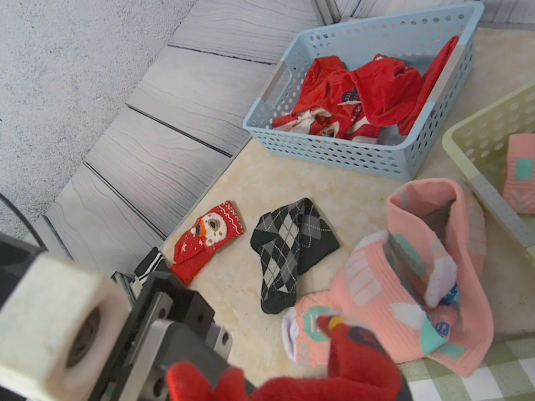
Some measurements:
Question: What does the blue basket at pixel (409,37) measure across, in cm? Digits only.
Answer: 28.6

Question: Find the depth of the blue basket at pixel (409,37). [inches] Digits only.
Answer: 18.6

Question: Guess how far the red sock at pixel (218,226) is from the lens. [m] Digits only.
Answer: 0.588

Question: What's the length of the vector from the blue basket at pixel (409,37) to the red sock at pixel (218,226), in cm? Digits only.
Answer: 40.0

